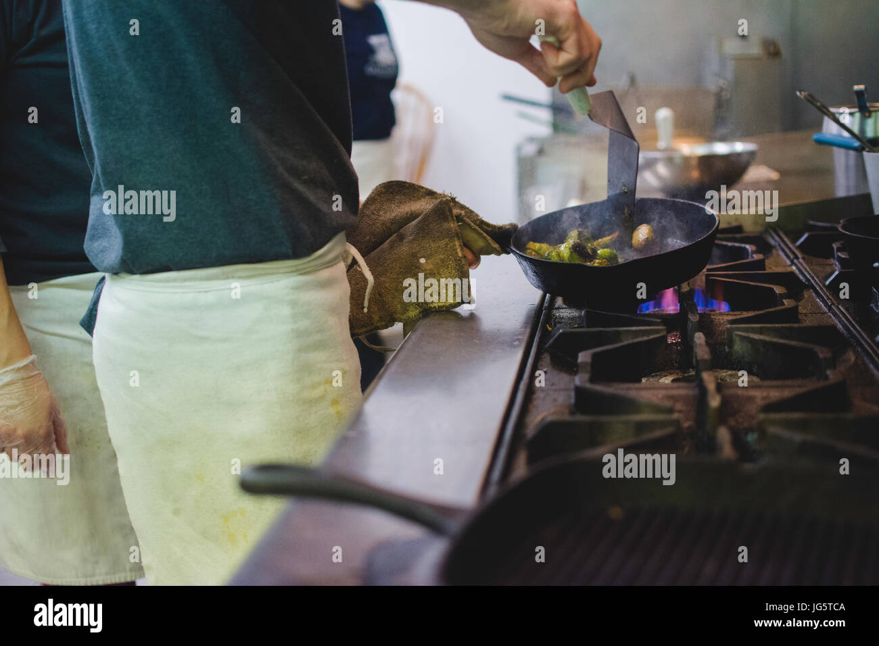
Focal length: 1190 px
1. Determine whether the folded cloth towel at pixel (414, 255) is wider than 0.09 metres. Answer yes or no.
Yes.
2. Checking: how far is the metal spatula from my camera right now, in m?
1.53 metres.
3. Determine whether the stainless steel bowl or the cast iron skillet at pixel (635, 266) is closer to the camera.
The cast iron skillet.
